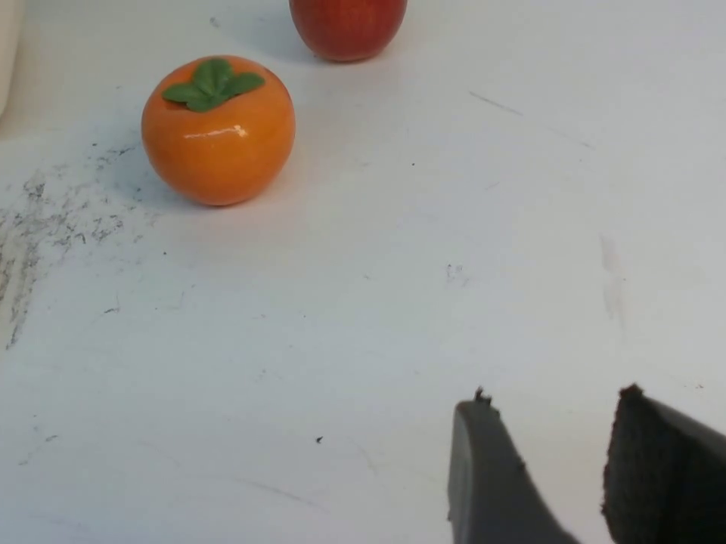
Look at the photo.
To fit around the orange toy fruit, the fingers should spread 8.3 cm.
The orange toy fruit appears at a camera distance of 34.3 cm.
